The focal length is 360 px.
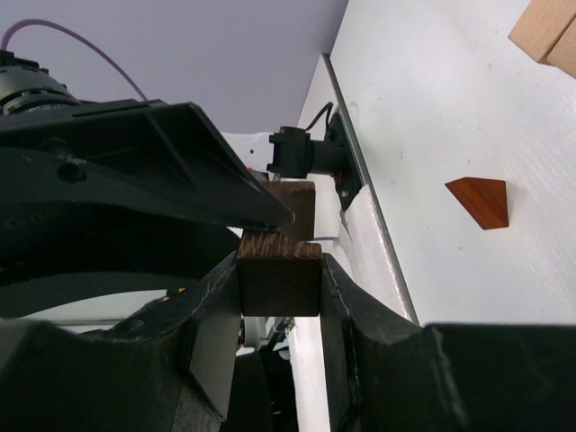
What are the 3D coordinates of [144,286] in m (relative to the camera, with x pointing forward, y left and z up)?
(0.157, 0.067, -0.032)

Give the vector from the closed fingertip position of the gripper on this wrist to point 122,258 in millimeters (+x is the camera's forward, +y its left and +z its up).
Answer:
(9, 72, -2)

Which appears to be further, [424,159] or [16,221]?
[424,159]

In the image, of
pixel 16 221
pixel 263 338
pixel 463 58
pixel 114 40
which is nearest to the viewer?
pixel 16 221

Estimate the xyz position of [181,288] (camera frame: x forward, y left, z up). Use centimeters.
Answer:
(15.6, 5.0, -3.3)

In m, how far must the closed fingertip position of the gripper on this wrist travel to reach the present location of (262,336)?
1.00

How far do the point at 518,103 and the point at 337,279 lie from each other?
288 mm

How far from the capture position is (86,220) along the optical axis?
163mm

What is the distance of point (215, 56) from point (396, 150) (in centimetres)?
51.5

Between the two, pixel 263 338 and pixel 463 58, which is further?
pixel 263 338

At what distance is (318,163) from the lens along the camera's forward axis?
62.8 centimetres

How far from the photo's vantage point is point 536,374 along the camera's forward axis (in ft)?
0.10

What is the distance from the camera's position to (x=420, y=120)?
0.44 m

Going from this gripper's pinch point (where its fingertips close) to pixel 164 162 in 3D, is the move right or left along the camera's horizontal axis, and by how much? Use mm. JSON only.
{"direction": "left", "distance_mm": 50}

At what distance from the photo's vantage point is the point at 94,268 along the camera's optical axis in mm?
151

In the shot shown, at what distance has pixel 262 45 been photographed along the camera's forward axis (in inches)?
30.87

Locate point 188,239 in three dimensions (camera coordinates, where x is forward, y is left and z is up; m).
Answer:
(0.172, 0.052, -0.012)

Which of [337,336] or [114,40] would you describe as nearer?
[337,336]

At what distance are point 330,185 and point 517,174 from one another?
455 mm

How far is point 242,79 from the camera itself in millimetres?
846

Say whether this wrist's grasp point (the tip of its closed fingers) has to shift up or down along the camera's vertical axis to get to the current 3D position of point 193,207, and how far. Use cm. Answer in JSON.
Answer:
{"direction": "up", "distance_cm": 2.1}

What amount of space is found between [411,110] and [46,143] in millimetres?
422

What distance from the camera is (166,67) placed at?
80.2 centimetres

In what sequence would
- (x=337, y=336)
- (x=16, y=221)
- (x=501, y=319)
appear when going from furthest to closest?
(x=501, y=319), (x=16, y=221), (x=337, y=336)

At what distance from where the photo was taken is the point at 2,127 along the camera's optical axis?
12.4 cm

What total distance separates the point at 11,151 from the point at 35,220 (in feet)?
0.14

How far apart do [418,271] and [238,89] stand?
64.4cm
